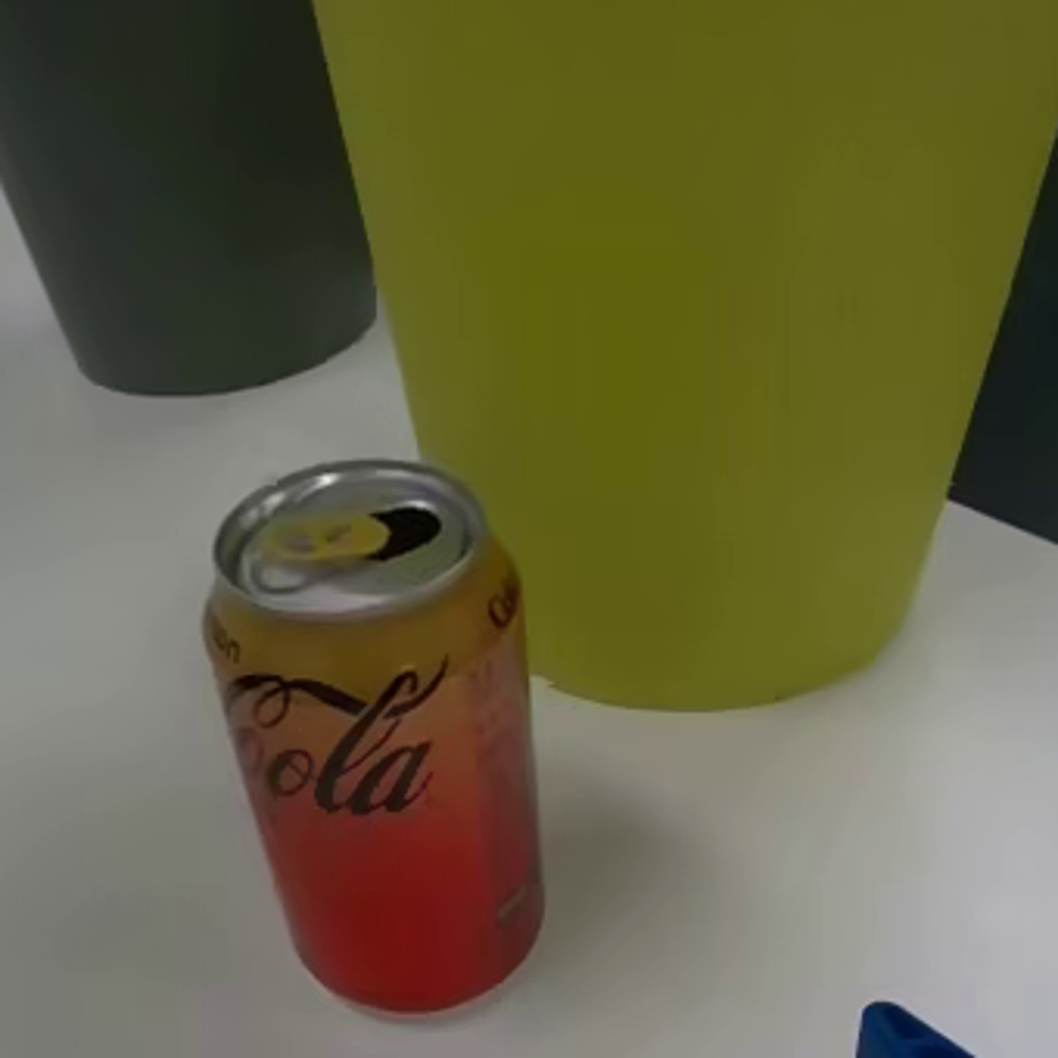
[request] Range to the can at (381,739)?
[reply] Roughly 9.6 inches
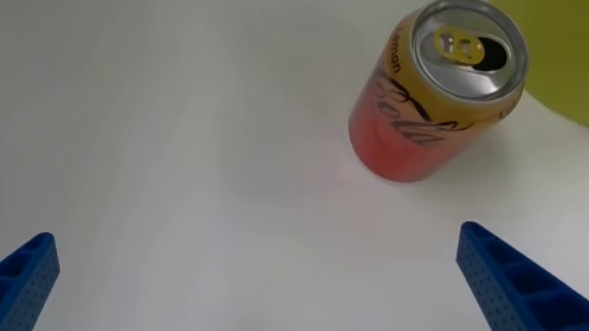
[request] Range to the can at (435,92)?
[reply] Roughly 9.6 inches
